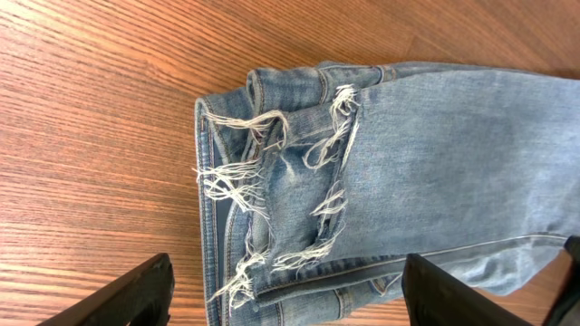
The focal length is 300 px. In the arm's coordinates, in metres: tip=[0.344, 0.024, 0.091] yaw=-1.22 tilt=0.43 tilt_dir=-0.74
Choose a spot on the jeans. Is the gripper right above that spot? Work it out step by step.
Jeans: pixel (373, 163)
Going straight down, the gripper lands at: (235, 189)
Gap right in the image ≈ 0.106 m
Gap up in the image ≈ 0.002 m
Image right, in the arm's axes = (cos(yaw), sin(yaw)) = (cos(-1.22), sin(-1.22)) = (0.344, -0.939)
Image up, in the arm's axes = (-sin(yaw), cos(yaw)) = (0.939, 0.344)
Move = gap right × image right + gap up × image up = 0.106 × (0.344, -0.939) + 0.002 × (0.939, 0.344) = (0.038, -0.099) m
Target = tip + move = (0.344, 0.024) + (0.038, -0.099) = (0.382, -0.075) m
Distance to move = √(0.038² + (-0.099)²) = 0.106 m
Lined up (within 0.02 m)? 0.106 ≥ 0.02, so no
